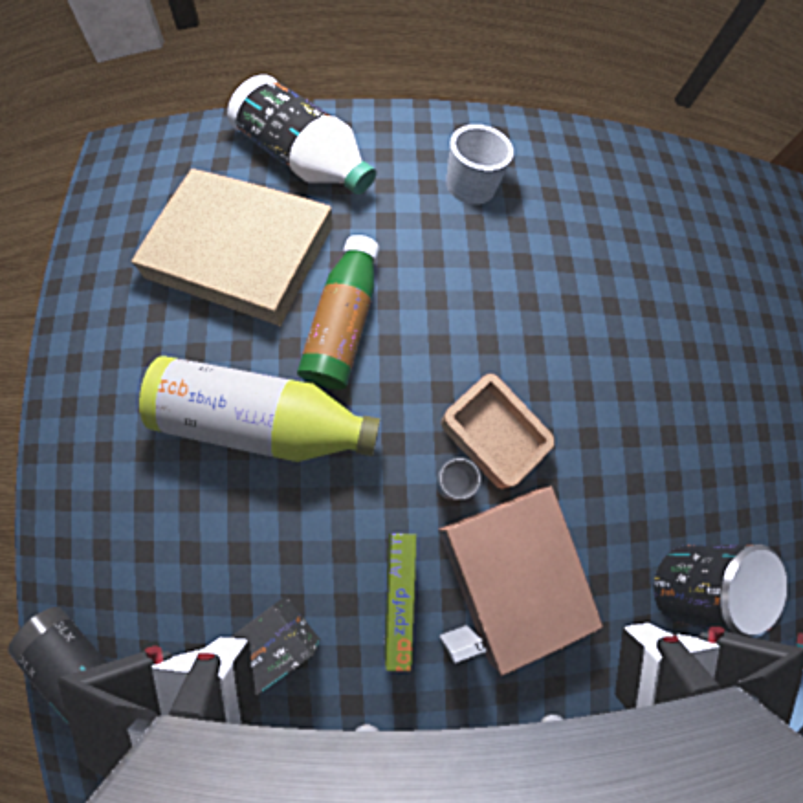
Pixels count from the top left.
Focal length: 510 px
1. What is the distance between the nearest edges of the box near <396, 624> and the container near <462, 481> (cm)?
4
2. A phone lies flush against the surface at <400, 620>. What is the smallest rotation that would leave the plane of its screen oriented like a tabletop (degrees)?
0
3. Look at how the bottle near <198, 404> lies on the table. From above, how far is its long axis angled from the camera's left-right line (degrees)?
11
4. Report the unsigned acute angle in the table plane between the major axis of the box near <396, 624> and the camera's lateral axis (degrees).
87
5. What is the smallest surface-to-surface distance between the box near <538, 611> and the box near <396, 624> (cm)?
2
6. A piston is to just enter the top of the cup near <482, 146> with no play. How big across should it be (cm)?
5
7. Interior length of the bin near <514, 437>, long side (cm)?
7
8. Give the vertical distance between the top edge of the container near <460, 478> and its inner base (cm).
3
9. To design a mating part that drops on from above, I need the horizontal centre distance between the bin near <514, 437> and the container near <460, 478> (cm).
6
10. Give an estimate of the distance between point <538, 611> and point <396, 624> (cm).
11
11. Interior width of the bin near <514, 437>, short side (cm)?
5
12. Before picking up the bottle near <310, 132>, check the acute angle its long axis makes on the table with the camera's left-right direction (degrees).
43
